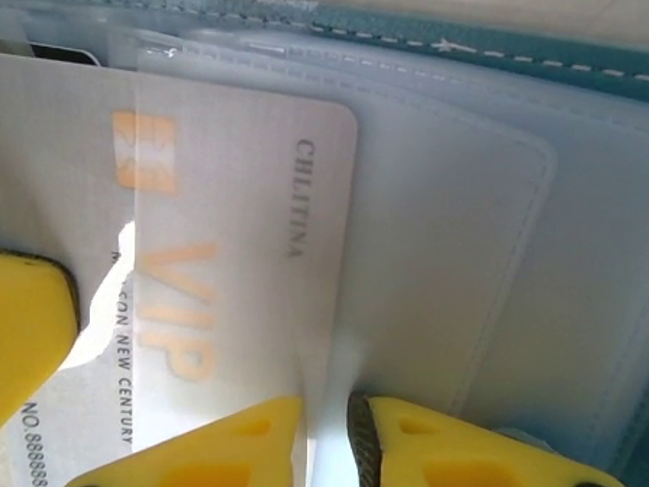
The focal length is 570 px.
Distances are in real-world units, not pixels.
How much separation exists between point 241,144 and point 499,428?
0.053 meters

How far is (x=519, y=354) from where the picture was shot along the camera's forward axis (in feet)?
0.245

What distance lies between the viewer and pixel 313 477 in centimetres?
10.0

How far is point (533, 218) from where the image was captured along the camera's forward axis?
0.066m

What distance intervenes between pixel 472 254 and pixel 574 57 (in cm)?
2.5

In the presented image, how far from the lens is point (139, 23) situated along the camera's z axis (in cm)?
7.2

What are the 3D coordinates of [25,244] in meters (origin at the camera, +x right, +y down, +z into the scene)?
(-0.046, 0.000, 0.088)

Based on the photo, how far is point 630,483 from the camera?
0.251 ft

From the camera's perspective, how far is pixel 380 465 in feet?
0.234

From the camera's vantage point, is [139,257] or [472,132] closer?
[472,132]

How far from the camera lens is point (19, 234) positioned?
0.285 feet

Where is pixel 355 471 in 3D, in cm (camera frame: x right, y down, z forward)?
(0.5, 3.8, 9.7)

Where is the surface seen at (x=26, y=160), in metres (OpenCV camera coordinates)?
(-0.043, -0.012, 0.080)

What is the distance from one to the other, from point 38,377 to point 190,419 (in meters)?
0.025

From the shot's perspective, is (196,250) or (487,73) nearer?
(487,73)

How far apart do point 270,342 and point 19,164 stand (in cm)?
4.5

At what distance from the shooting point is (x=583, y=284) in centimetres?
6.7

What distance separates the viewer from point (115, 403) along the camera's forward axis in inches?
3.91

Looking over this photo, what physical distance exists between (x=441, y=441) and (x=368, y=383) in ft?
0.051

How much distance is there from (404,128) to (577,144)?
0.062 feet
